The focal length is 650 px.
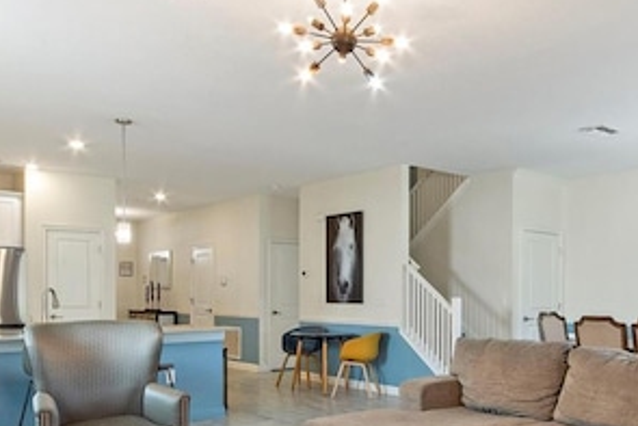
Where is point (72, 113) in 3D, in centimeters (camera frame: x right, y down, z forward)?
(-194, -77, 569)

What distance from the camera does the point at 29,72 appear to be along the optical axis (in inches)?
185

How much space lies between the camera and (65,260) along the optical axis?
8389 mm

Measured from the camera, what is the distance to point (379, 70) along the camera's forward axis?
436 centimetres

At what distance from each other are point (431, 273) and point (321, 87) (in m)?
4.42

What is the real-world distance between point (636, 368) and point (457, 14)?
2.12 meters

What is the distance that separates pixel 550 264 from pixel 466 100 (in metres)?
3.74

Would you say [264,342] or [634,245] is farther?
[264,342]

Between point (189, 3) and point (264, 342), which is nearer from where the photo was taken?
point (189, 3)

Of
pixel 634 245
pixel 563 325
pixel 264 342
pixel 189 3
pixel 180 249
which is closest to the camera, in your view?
pixel 189 3

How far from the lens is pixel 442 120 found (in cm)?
551

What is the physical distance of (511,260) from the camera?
291 inches

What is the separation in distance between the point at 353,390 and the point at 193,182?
3.48 metres

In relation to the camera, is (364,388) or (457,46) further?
(364,388)

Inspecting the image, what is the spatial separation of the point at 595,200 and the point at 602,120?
2.74 m

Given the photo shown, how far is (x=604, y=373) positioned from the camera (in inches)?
130

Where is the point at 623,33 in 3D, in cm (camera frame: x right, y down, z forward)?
(173, -101, 354)

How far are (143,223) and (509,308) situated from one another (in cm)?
823

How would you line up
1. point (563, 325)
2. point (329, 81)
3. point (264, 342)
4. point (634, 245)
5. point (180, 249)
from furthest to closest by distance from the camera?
1. point (180, 249)
2. point (264, 342)
3. point (634, 245)
4. point (563, 325)
5. point (329, 81)

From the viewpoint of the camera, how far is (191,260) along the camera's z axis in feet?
38.0

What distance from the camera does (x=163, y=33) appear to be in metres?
3.91

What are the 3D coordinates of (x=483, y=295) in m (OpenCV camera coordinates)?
(2.06, 1.03, 7.77)

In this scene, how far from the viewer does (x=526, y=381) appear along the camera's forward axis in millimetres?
3692
